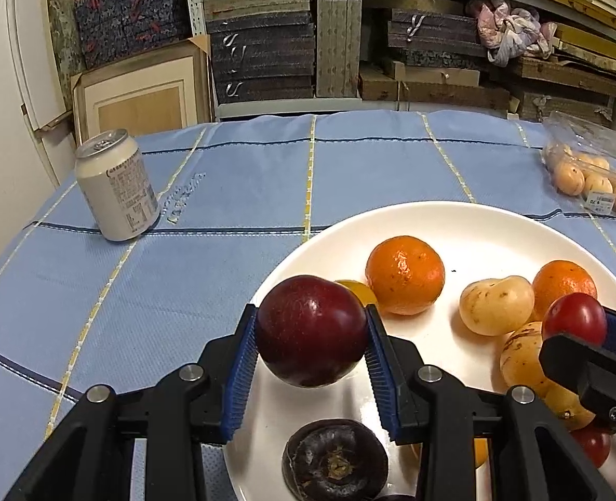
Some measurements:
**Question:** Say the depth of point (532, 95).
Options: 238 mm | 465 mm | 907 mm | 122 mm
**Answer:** 907 mm

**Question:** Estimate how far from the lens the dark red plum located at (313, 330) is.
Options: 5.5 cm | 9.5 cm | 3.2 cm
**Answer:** 9.5 cm

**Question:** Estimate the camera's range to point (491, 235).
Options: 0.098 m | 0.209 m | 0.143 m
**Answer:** 0.209 m

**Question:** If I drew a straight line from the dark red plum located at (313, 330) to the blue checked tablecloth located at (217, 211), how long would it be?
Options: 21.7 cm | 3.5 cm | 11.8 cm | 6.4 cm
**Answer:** 21.7 cm

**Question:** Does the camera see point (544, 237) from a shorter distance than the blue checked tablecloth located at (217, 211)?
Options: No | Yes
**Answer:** Yes

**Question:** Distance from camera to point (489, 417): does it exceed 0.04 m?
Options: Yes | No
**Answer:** Yes

